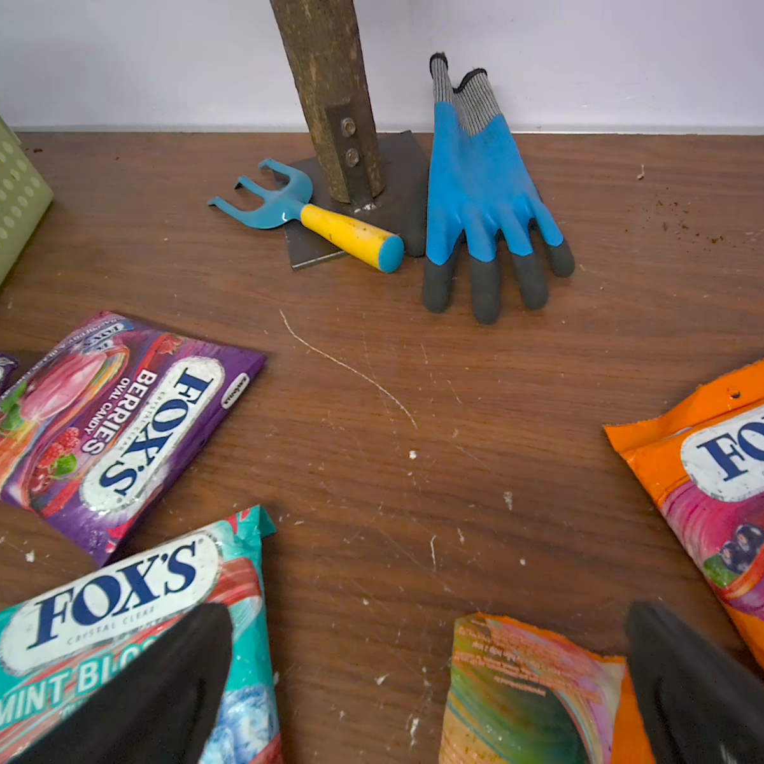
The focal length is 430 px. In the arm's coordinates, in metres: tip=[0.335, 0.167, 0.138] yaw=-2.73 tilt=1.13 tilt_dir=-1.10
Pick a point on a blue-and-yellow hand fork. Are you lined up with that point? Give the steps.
Blue-and-yellow hand fork: pixel (309, 218)
Going straight down, the gripper lands at: (444, 687)
Gap right in the image ~ -0.096 m
Gap up in the image ~ 0.300 m
Image right, in the arm's axes = (cos(yaw), sin(yaw)) = (cos(-2.73), sin(-2.73)) = (-0.916, -0.400)
Image up, in the arm's axes = (-sin(yaw), cos(yaw)) = (0.400, -0.916)
Move = gap right * image right + gap up * image up = -0.096 * (-0.916, -0.400) + 0.300 * (0.400, -0.916) = (0.208, -0.236) m
Target = tip + move = (0.335, 0.167) + (0.208, -0.236) = (0.543, -0.069) m
Distance to move = sqrt(0.208**2 + (-0.236)**2) = 0.315 m
Lined up (within 0.02 m)? 0.315 >= 0.02, so no
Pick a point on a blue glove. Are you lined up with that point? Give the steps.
Blue glove: pixel (481, 198)
Going straight down, the gripper lands at: (444, 687)
Gap right in the image ~ 0.045 m
Gap up in the image ~ 0.295 m
Image right, in the arm's axes = (cos(yaw), sin(yaw)) = (cos(-2.73), sin(-2.73)) = (-0.916, -0.400)
Image up, in the arm's axes = (-sin(yaw), cos(yaw)) = (0.400, -0.916)
Move = gap right * image right + gap up * image up = 0.045 * (-0.916, -0.400) + 0.295 * (0.400, -0.916) = (0.077, -0.288) m
Target = tip + move = (0.335, 0.167) + (0.077, -0.288) = (0.412, -0.121) m
Distance to move = sqrt(0.077**2 + (-0.288)**2) = 0.298 m
Lined up (within 0.02 m)? 0.298 >= 0.02, so no
